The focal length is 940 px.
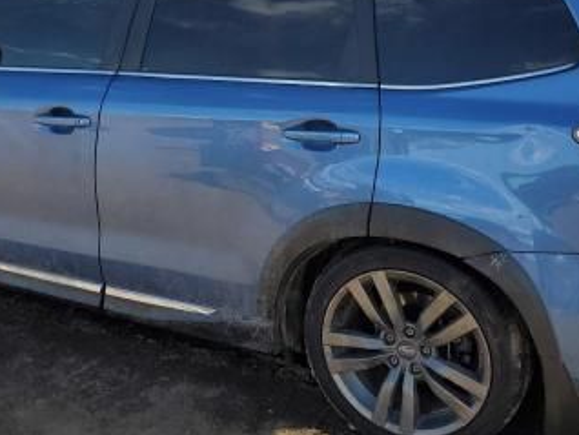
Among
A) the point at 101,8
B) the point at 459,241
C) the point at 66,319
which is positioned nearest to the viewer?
the point at 459,241

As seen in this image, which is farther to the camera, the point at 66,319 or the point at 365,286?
the point at 66,319

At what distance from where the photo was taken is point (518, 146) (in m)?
2.68

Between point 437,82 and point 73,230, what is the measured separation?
1.50m

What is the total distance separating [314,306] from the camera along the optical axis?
3.17 meters

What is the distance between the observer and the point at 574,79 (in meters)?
2.65

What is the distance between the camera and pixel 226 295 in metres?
3.29

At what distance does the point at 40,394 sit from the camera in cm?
351

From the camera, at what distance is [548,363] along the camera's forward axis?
280cm

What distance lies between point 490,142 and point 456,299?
50 cm

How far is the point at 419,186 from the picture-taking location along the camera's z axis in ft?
9.25

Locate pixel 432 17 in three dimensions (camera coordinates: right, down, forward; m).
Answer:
(0.44, -0.61, 2.88)

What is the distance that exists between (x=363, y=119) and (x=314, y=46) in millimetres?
328

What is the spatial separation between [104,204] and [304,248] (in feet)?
2.65

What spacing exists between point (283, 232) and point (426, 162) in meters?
0.54

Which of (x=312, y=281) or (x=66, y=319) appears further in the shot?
(x=66, y=319)

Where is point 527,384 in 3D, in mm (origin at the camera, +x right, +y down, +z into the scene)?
(716, 503, 2934)

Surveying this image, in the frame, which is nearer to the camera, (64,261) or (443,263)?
(443,263)

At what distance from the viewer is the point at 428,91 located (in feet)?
9.31

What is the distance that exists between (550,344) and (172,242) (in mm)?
1309

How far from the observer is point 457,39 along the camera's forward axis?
284 cm

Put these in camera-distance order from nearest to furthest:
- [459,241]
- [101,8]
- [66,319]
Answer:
[459,241], [101,8], [66,319]

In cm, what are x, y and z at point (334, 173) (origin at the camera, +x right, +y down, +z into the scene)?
(14, -14, 293)
